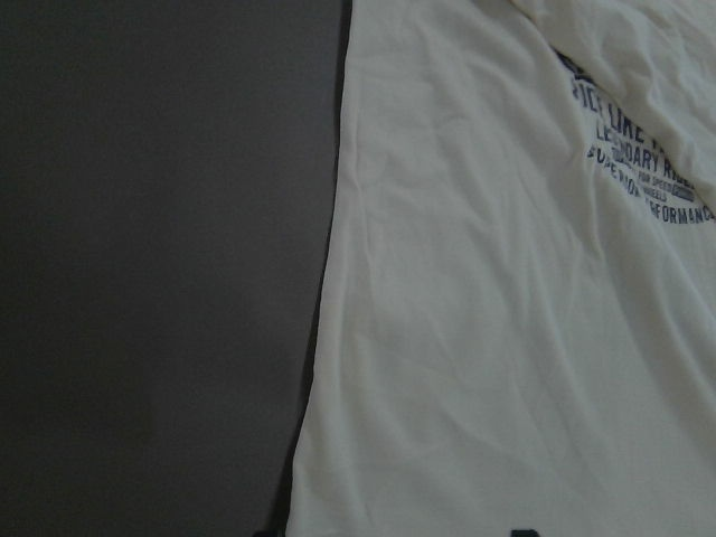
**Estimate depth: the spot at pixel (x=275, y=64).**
229 millimetres

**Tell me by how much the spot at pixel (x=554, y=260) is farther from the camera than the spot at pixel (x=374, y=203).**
47 millimetres

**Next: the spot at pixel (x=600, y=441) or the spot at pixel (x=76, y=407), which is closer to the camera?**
The spot at pixel (x=76, y=407)

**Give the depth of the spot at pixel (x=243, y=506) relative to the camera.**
208 millimetres

